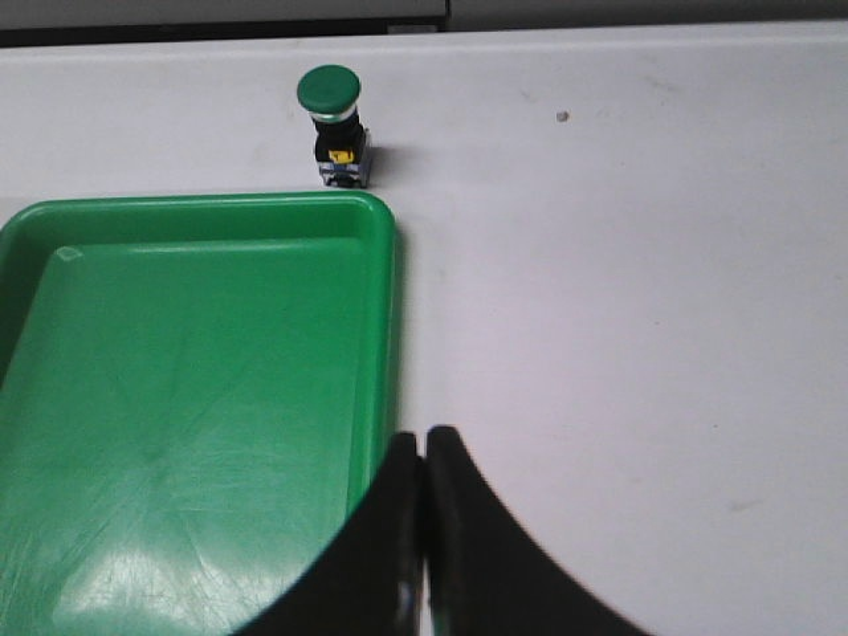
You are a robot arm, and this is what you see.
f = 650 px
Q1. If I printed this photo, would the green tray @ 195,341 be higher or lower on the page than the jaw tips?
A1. The green tray @ 195,341 is higher in the photo.

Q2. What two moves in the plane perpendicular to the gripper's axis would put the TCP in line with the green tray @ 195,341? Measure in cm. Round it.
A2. Shift 14 centimeters to the left and 9 centimeters down.

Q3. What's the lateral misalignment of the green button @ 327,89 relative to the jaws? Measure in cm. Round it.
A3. It comes to 6 centimeters to the left.

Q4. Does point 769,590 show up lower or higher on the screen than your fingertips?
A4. Point 769,590 is lower in the image.

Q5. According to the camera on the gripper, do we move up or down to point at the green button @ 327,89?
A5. Up, in the camera frame.

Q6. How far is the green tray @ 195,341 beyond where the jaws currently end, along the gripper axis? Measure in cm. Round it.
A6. Around 27 centimeters to go.

